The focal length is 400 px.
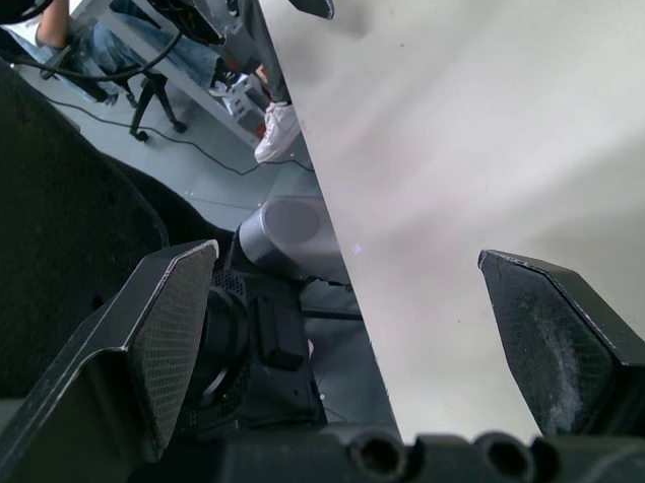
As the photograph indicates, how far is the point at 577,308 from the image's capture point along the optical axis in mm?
69

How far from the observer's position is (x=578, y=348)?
0.067 m

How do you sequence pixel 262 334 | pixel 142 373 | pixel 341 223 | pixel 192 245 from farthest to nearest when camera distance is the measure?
pixel 262 334
pixel 341 223
pixel 192 245
pixel 142 373

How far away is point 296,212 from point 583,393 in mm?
360

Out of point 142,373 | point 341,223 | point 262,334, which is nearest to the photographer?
point 142,373

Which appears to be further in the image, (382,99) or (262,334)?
(262,334)

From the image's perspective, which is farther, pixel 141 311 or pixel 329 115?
pixel 329 115

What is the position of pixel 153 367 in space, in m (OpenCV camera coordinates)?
(-0.028, 0.021, 0.066)

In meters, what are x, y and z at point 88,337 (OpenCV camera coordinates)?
(-0.037, 0.015, 0.062)

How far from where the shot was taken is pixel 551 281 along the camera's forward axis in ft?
0.248

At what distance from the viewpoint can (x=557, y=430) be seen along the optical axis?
0.235 ft

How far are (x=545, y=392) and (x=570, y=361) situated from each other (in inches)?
0.41

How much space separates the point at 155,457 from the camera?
0.228ft

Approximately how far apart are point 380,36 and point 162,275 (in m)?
0.220

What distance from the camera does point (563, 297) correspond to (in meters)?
0.072

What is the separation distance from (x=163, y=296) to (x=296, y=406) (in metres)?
0.275

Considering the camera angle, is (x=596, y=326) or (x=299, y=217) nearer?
(x=596, y=326)

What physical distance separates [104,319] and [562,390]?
0.262 feet

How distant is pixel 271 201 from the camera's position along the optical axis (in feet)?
1.336

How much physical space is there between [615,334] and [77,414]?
8.3cm

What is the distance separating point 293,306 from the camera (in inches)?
14.76

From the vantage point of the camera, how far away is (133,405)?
64 mm

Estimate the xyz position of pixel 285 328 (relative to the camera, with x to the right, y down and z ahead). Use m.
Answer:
(-0.033, 0.076, 0.347)
